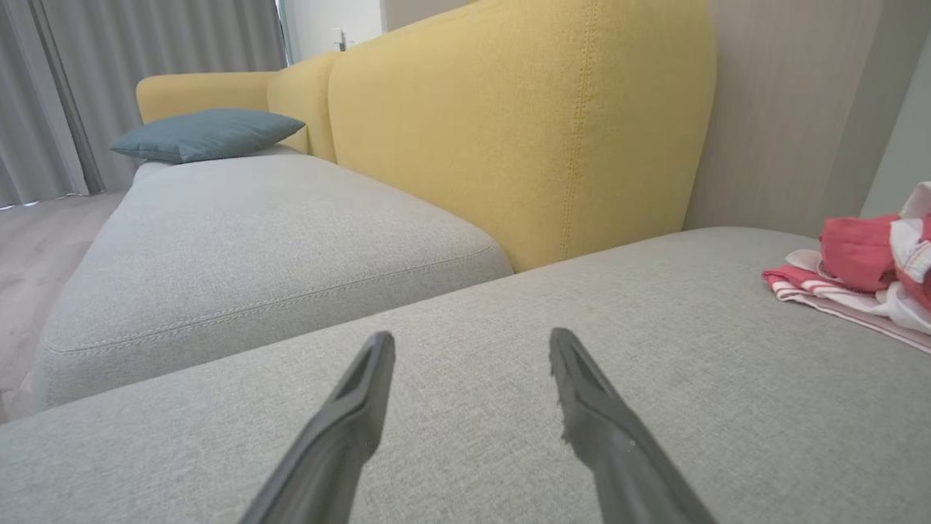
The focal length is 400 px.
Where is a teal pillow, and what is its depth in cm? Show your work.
Pixel: (212, 134)
Edge pixels: (111, 146), (303, 122)
Apparent size = √((303 - 111)² + (146 - 122)²) = 193 px
Actual size ≈ 65.9 cm
Distance = focal length × actual size / apparent size = 400 × 65.9 / 193 = 136.6 cm
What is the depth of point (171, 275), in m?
0.419
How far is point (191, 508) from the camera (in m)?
0.151
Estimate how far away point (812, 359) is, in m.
0.223
